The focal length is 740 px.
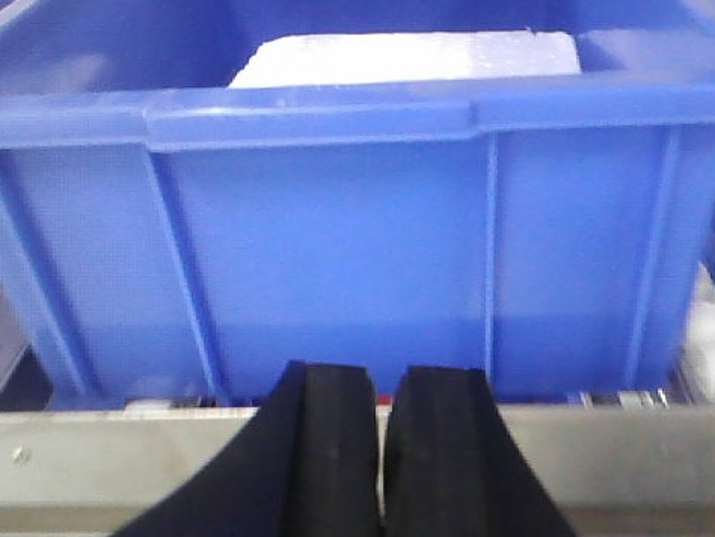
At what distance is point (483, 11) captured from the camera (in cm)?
69.2

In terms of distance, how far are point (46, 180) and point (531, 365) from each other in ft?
0.773

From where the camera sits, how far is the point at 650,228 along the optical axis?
0.309 metres

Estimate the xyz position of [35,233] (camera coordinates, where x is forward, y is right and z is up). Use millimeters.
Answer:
(331, -142, 16)

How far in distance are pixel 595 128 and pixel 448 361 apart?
5.30 inches

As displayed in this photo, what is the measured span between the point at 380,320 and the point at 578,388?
106 mm

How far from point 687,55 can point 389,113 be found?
0.149m

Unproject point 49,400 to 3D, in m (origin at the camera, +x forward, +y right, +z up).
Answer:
(0.394, -0.161, -0.069)

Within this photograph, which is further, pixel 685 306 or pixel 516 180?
pixel 685 306

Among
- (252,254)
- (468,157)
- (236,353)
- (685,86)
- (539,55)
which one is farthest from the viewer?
(539,55)

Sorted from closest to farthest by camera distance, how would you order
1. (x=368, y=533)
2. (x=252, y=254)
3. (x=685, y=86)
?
(x=368, y=533) → (x=685, y=86) → (x=252, y=254)

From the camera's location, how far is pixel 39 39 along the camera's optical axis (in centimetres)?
38.8

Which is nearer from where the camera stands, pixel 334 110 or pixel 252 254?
pixel 334 110

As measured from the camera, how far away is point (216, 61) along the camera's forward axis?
0.676m

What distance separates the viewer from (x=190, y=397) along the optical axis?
38.6 centimetres

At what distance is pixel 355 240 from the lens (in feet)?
1.055

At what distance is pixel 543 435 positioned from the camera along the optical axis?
0.335 metres

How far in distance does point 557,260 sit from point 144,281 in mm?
186

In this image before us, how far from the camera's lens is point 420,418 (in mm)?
98

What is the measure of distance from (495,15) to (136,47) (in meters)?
0.345

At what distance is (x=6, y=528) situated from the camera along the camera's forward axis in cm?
38.3

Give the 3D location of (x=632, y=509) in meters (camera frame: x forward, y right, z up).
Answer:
(0.352, 0.128, -0.112)

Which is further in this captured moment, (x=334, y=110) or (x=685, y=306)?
(x=685, y=306)
